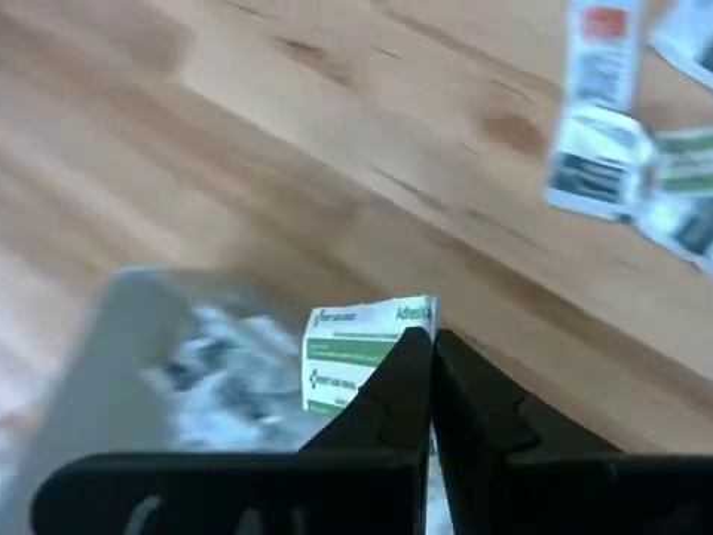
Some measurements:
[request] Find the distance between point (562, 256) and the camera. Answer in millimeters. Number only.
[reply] 250
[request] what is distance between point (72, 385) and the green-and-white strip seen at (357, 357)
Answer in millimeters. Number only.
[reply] 202
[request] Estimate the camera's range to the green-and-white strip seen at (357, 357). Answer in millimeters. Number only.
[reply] 134
